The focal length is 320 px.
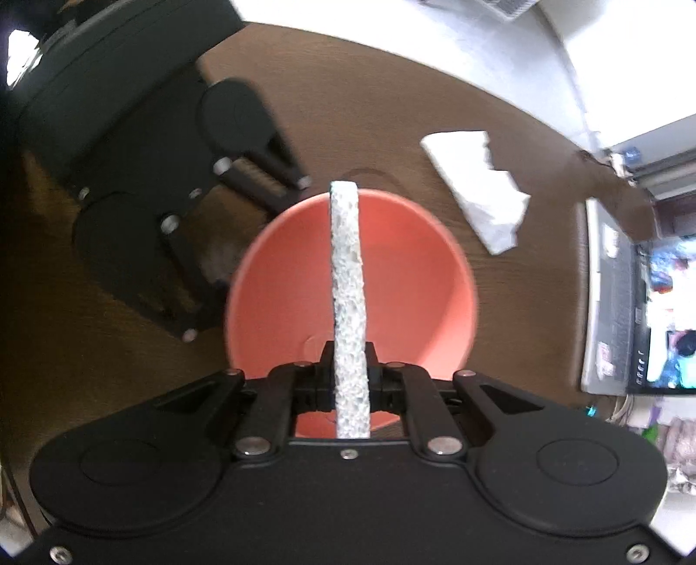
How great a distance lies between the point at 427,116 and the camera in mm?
345

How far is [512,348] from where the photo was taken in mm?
353

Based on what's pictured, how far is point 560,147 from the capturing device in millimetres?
488

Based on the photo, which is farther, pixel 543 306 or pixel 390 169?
pixel 543 306

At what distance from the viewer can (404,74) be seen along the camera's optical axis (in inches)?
13.43

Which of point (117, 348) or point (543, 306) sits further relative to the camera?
point (543, 306)

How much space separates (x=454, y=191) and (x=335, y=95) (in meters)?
0.169

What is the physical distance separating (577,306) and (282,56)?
1.770ft

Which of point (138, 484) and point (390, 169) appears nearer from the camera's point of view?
point (138, 484)

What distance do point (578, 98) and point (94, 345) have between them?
3423 millimetres

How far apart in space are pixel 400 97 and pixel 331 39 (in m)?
0.115

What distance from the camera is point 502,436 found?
0.192 feet

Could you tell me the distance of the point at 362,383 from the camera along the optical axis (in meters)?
0.100

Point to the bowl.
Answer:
[413,278]

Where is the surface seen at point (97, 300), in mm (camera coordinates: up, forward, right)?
(-7, 187, -193)

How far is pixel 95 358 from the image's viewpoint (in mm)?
182

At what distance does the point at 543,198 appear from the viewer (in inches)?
16.80

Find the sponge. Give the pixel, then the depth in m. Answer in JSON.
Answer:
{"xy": [348, 278], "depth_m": 0.115}

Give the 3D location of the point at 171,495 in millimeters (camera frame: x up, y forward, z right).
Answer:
(-34, 40, -31)
